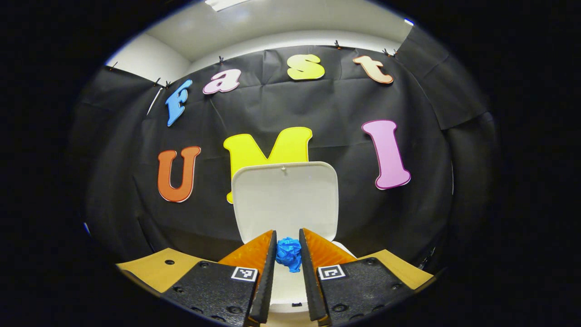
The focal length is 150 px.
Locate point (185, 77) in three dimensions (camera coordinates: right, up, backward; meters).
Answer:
(-0.654, 0.636, -0.569)

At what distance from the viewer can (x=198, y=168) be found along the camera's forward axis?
476 mm

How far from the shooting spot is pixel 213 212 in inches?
17.28

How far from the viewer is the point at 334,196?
223mm

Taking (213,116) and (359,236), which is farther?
(213,116)

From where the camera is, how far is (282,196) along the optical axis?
0.735 feet

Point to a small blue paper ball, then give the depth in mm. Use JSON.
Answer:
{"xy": [289, 254], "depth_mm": 108}

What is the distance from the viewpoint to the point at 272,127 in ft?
1.604

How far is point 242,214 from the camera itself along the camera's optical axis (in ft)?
0.725

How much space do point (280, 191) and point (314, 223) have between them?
0.084 m

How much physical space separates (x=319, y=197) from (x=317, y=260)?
0.143 metres

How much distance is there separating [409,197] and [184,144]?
3.072ft

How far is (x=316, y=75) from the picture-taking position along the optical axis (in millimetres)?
521

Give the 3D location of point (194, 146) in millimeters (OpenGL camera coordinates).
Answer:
(-390, 93, -499)

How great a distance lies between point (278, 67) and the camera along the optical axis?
1.778ft

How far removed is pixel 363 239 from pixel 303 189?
40.8 centimetres

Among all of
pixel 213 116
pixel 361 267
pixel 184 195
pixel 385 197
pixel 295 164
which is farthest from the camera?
pixel 213 116

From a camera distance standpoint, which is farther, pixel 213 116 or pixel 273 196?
pixel 213 116
